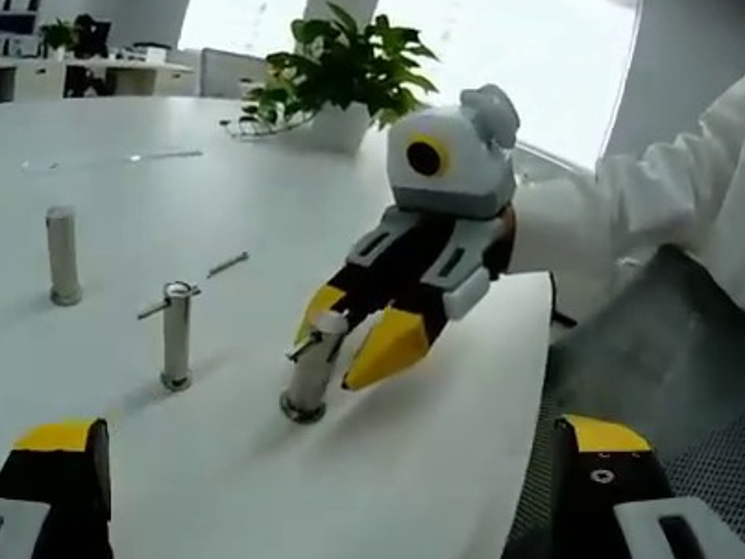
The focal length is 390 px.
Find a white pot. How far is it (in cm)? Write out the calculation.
Pixel: (339, 130)
Edges: (311, 129), (366, 129)
Apparent span = 366 - 311 = 55 px
True span ≈ 13.4 cm
Depth = focal length · true span / apparent span = 390 · 13.4 / 55 = 95.0 cm
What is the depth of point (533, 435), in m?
0.228
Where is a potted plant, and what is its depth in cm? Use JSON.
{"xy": [350, 74], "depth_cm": 85.4}
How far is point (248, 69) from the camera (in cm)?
177.2
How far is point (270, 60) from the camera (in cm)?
87.4
